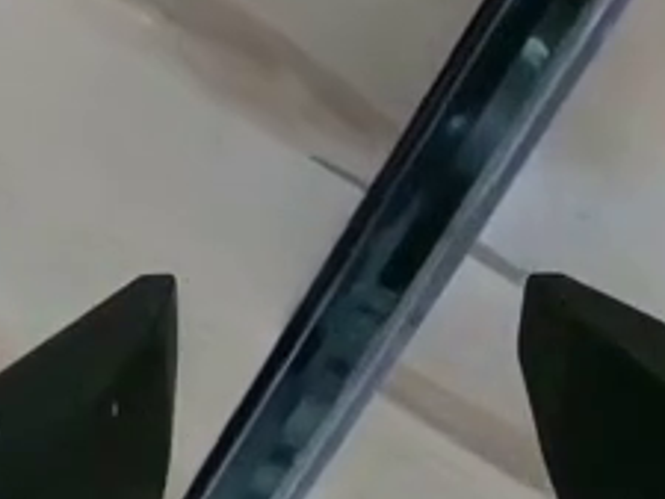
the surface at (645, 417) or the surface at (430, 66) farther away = The surface at (430, 66)
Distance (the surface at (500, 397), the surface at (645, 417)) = 6.4 in
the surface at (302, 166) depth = 9.3 in
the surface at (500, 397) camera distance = 9.5 in
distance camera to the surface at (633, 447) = 3.3 in
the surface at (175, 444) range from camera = 10.5 in
